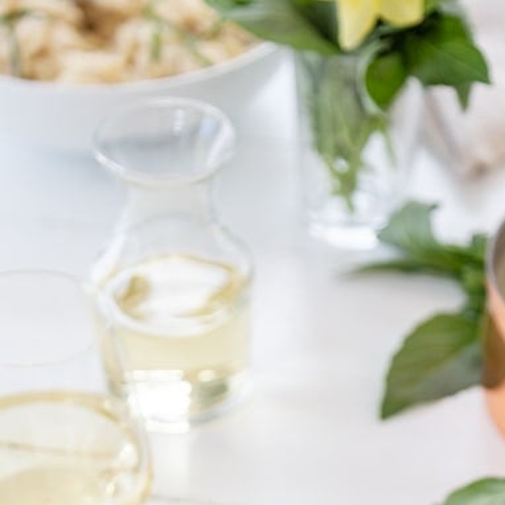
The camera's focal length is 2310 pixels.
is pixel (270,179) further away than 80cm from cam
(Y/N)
Y
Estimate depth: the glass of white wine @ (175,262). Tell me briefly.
The glass of white wine @ (175,262) sits about 99.7cm away.
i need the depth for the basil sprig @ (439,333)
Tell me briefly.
Approximately 102.0cm.
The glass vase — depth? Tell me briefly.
The glass vase sits about 104.7cm away.
